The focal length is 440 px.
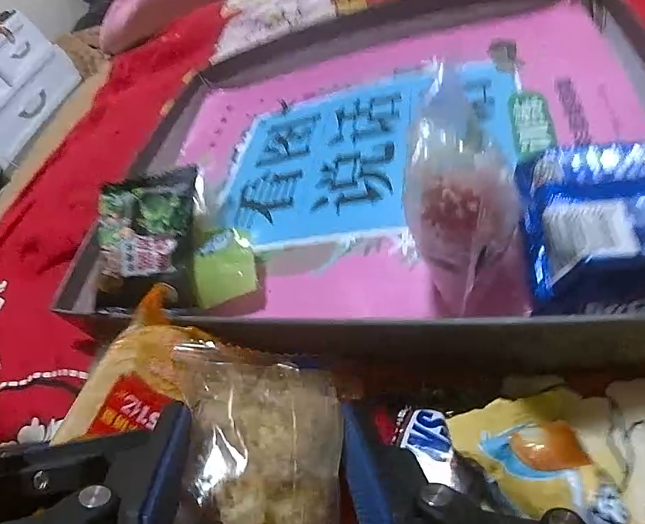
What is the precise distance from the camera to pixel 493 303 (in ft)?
0.444

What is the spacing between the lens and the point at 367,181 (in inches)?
7.79

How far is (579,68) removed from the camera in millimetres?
179

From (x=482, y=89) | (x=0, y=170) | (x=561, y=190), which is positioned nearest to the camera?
(x=561, y=190)

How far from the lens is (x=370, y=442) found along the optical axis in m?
0.095

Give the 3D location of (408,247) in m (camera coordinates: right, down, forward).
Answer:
(0.033, -0.006, 0.166)

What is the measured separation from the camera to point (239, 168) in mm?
257

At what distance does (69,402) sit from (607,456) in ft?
0.788

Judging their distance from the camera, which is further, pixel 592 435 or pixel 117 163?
pixel 117 163

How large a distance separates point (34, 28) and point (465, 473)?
1861mm

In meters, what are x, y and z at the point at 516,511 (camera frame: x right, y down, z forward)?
(0.050, 0.059, 0.088)

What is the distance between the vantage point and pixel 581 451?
85mm

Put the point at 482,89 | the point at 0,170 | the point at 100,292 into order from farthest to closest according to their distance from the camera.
the point at 0,170
the point at 482,89
the point at 100,292

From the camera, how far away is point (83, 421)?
5.14 inches

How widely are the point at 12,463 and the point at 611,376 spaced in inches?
6.83

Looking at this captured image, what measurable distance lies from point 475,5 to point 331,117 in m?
0.125

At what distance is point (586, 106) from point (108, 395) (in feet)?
0.752

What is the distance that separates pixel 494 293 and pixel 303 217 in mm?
98

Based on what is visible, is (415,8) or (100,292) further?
(415,8)

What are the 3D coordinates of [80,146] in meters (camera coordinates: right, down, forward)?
(-0.280, -0.143, 0.448)

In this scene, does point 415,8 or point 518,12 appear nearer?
point 518,12

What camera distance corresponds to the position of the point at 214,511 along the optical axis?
0.091 meters

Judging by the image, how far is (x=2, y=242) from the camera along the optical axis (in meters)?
0.396
